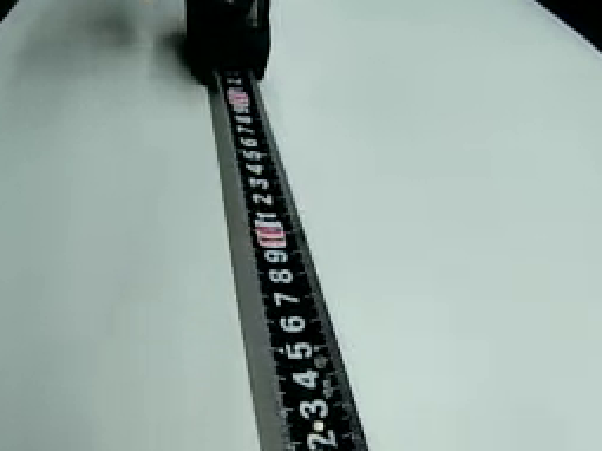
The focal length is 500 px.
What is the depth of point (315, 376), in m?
0.14
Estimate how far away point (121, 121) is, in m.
0.23
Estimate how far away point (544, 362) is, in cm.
16.5
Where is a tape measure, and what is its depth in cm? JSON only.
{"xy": [303, 400], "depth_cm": 13.8}
